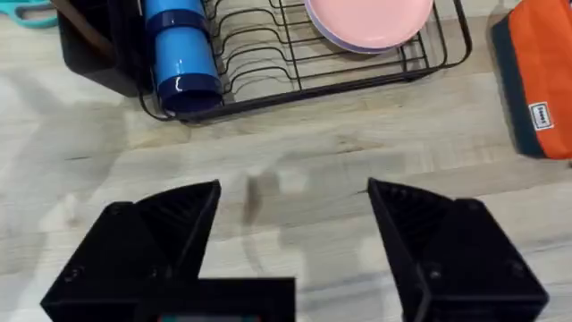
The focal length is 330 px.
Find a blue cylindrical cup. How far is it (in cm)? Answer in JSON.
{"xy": [181, 49], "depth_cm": 37.6}
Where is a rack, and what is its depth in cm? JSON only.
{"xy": [340, 62], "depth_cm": 48.0}
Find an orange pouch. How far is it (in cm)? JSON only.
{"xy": [536, 76], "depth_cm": 44.3}
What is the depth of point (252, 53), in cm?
47.2
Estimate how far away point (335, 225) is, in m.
0.45
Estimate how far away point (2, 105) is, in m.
0.44
